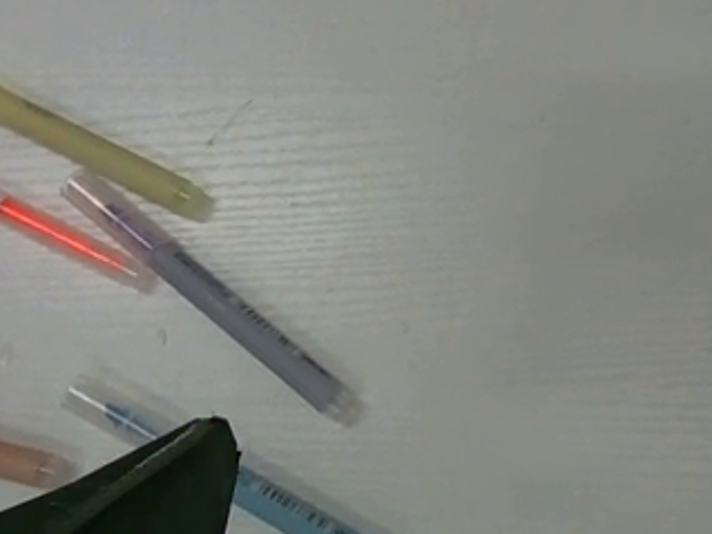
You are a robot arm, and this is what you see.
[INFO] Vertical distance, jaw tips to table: 132 mm
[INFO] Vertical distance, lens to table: 282 mm
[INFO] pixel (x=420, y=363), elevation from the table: 0 mm
